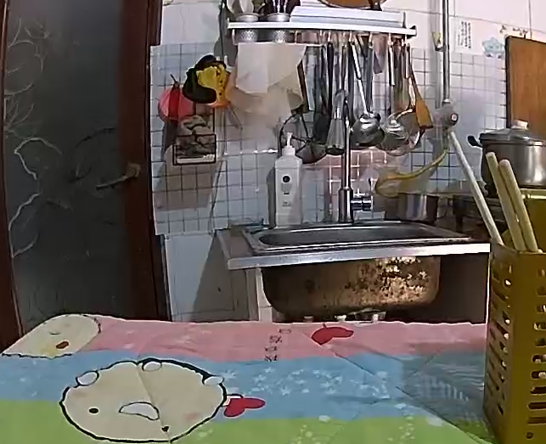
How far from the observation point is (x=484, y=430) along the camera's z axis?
304 mm

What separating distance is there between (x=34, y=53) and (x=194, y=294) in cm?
96.5

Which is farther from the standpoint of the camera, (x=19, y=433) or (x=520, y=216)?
(x=19, y=433)

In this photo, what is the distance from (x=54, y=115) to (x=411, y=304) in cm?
122.5

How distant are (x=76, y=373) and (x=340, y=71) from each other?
1336 mm

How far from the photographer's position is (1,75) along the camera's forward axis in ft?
4.96

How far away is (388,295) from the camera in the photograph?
1210 mm

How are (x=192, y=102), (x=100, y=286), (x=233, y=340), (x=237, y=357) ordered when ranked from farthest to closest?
(x=100, y=286) > (x=192, y=102) > (x=233, y=340) > (x=237, y=357)

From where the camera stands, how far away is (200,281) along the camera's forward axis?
1647 mm

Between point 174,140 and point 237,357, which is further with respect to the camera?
point 174,140

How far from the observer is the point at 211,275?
1.65 m

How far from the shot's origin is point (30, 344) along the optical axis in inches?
20.44

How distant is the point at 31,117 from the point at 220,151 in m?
0.64

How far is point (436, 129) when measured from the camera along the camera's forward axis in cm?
165.5

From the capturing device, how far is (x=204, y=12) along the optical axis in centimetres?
157.6

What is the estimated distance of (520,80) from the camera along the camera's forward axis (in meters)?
1.73

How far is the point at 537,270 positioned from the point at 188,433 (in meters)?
0.25

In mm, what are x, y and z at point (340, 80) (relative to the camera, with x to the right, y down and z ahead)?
(190, -440, 1576)

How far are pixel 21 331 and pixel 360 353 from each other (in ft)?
4.90

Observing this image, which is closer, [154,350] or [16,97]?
[154,350]

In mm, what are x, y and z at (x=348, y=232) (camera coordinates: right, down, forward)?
(207, 27, 1437)

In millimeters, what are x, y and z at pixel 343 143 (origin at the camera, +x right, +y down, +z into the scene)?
(206, -241, 1576)

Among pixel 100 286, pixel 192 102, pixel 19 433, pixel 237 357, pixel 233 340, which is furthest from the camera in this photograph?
pixel 100 286
